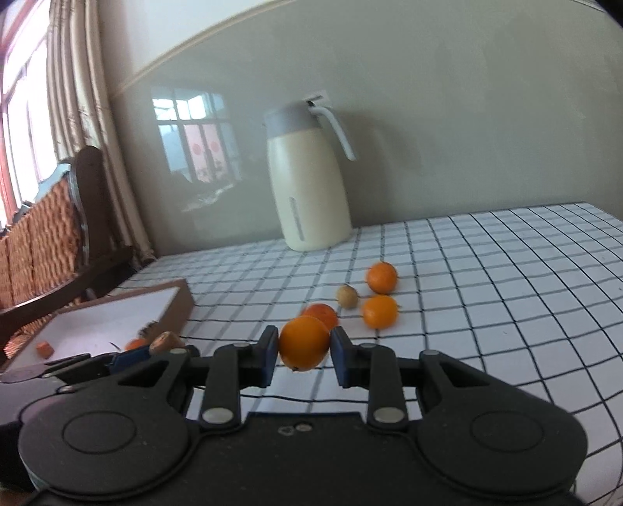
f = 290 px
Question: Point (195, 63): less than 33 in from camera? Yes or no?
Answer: yes

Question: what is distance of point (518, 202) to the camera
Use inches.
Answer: 20.0 in

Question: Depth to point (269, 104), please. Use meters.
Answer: 0.574 m

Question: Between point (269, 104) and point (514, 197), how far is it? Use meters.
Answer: 0.582 m

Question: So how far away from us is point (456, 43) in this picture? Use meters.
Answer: 0.410 m

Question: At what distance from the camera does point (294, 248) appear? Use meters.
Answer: 0.549 m

